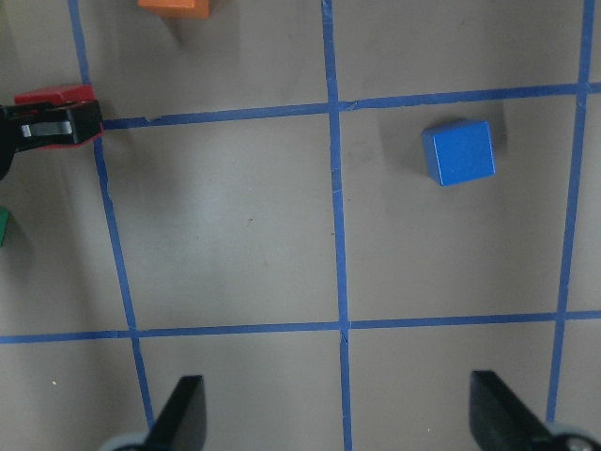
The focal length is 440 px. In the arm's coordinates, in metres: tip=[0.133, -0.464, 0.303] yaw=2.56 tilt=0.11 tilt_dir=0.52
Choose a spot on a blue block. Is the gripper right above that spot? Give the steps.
Blue block: pixel (457, 147)
Spot straight below the gripper: (330, 221)
Gap right in the image ≈ 0.113 m
Gap up in the image ≈ 0.076 m
Image right, in the arm's axes = (cos(yaw), sin(yaw)) = (cos(2.56), sin(2.56)) = (-0.836, 0.549)
Image up, in the arm's axes = (-sin(yaw), cos(yaw)) = (-0.549, -0.836)
Move = gap right × image right + gap up × image up = 0.113 × (-0.836, 0.549) + 0.076 × (-0.549, -0.836) = (-0.136, -0.001) m
New position = tip + move = (0.133, -0.464) + (-0.136, -0.001) = (-0.003, -0.465) m
Length of the move = √((-0.136)² + (-0.001)²) = 0.136 m
Lined up (within 0.02 m)? 0.136 ≥ 0.02, so no
